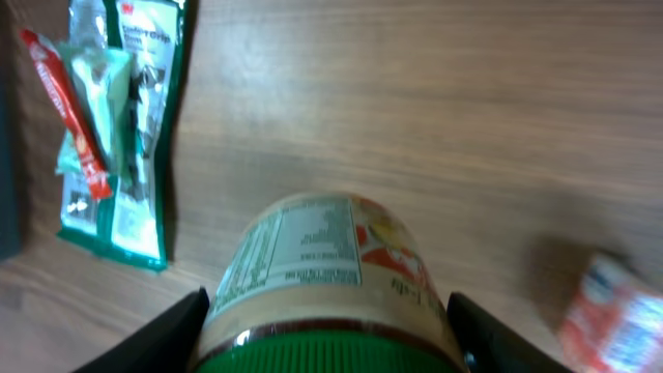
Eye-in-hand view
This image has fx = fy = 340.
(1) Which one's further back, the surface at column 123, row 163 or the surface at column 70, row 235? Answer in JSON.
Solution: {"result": "surface at column 70, row 235"}
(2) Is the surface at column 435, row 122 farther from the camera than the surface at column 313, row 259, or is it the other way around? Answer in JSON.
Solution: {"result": "surface at column 435, row 122"}
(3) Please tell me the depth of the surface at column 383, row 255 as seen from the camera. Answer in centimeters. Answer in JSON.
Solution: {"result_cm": 8.2}
